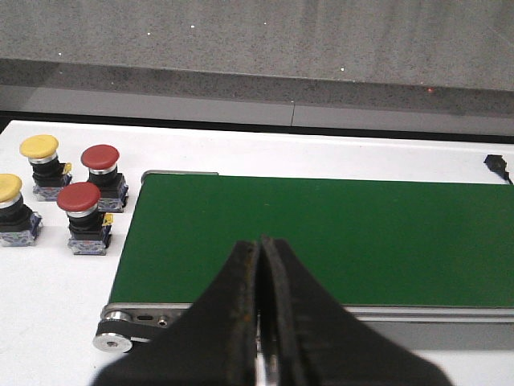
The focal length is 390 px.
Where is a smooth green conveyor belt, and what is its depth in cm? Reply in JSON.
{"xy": [384, 243], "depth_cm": 36.4}
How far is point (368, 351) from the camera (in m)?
0.064
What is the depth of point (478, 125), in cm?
60.7
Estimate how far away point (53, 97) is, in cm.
56.8
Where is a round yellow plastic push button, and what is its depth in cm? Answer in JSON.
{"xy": [38, 146], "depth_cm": 42.5}
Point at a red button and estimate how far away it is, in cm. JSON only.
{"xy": [77, 197], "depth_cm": 37.1}
